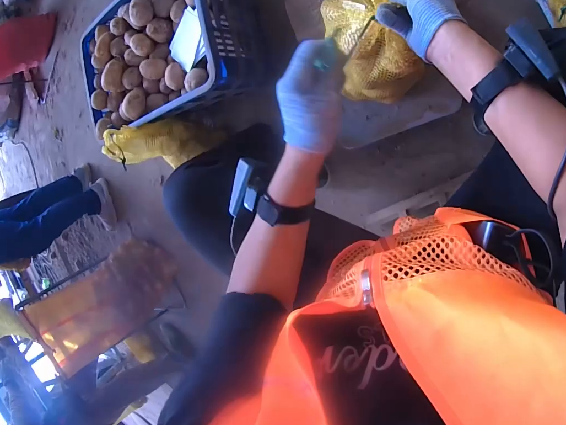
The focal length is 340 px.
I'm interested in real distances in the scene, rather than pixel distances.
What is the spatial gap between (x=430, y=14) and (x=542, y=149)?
0.176 meters

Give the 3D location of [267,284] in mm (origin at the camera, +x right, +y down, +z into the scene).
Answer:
(-20, 85, 396)

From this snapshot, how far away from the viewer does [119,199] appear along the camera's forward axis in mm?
1413

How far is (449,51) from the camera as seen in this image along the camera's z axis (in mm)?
279

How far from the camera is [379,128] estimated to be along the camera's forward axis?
2.269 feet

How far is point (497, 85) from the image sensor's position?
25.0 cm

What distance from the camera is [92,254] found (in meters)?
1.716

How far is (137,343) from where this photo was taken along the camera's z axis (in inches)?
63.86

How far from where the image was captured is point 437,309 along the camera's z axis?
217 millimetres

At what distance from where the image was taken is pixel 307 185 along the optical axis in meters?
0.385

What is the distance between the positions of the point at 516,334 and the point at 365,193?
2.375ft

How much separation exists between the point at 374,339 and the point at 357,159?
637 mm

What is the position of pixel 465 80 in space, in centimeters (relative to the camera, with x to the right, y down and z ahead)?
(17.8, -13.0, 28.2)

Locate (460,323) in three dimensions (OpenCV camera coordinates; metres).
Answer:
(0.115, 0.078, 0.197)

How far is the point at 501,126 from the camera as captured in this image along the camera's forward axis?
27.1 centimetres
